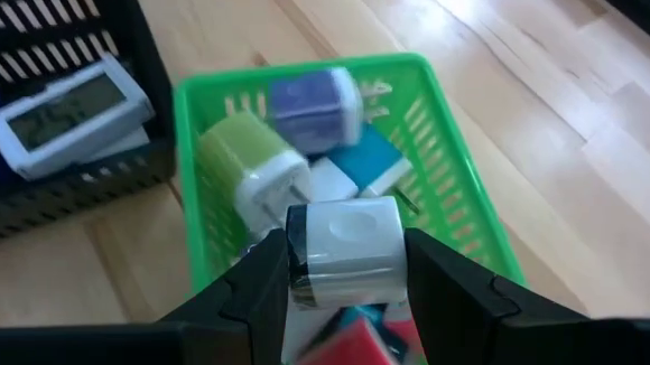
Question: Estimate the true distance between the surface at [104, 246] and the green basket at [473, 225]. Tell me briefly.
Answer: 16.7 centimetres

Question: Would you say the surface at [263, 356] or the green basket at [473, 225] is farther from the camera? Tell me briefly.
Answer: The green basket at [473, 225], it's more distant.

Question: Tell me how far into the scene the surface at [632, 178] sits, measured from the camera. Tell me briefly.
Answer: 22.6 centimetres or so.

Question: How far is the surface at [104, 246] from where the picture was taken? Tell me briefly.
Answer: 17.1 centimetres.

